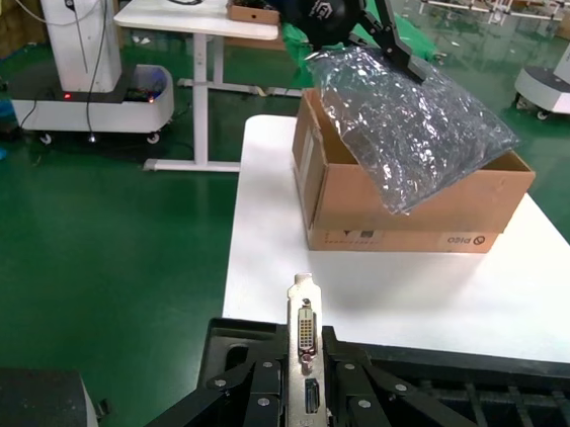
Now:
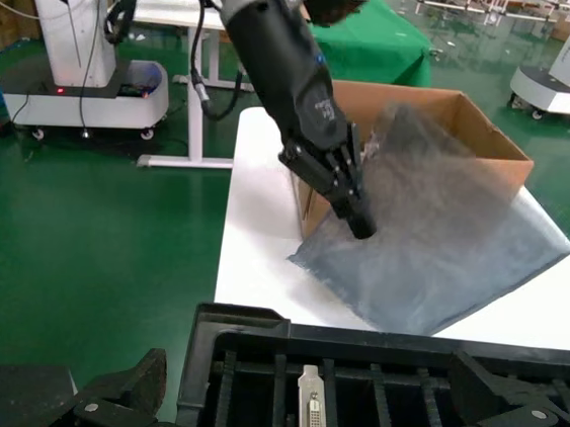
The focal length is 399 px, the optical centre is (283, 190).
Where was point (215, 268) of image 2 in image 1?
[221, 272]
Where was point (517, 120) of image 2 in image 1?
[522, 121]
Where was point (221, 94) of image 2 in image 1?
[225, 97]
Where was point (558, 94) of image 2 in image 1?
[563, 95]
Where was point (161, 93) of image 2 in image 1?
[166, 97]
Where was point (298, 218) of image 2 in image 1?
[304, 227]
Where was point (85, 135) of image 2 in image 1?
[92, 139]
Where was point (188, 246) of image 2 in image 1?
[195, 250]
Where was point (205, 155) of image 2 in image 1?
[210, 158]
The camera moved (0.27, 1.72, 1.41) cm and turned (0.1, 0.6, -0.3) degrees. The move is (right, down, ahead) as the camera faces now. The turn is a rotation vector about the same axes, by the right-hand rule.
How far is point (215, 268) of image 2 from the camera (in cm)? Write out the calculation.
Same point in image 1: (221, 272)
Lens distortion: small
With the camera's turn undone = (221, 272) rotated by (-0.1, -0.6, 0.3) degrees = (216, 273)
Parallax in y = 273 - 268 = 5 px, too small to triangulate
Estimated depth ≈ 145.2 cm
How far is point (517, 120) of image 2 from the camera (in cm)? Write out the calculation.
Same point in image 1: (522, 121)
Lens distortion: small
With the camera's turn undone = (522, 121) rotated by (-0.1, -0.6, 0.3) degrees = (517, 123)
Parallax in y = 123 - 120 = 3 px, too small to triangulate
Estimated depth ≈ 295.5 cm
